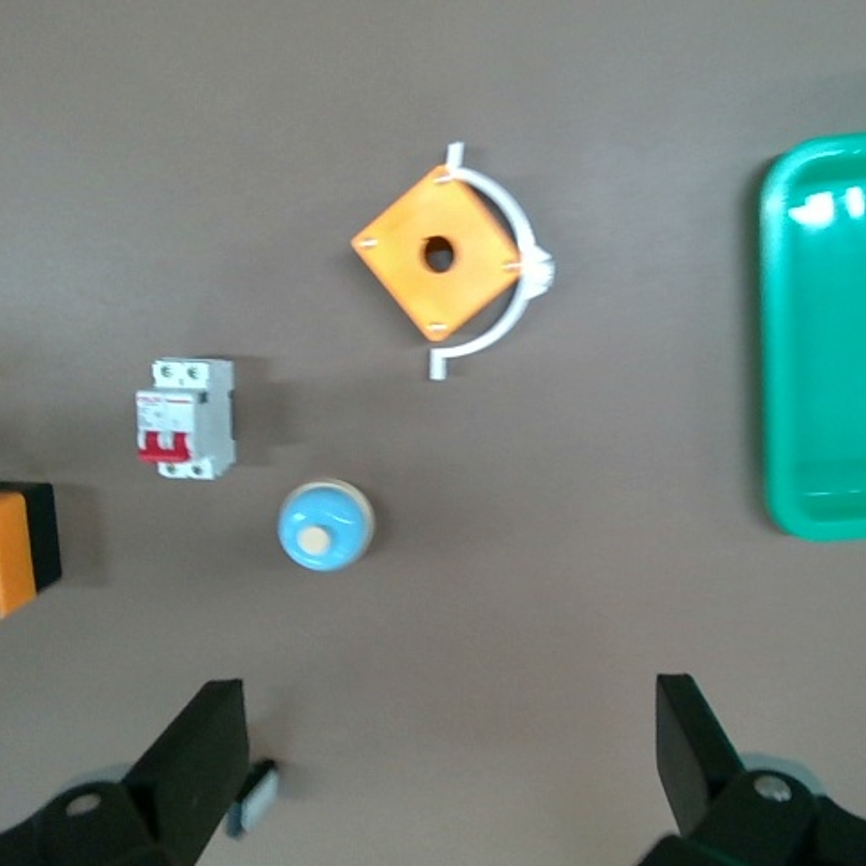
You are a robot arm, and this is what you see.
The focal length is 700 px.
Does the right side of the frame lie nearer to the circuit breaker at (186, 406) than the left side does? No.
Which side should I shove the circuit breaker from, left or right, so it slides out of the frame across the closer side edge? Right.
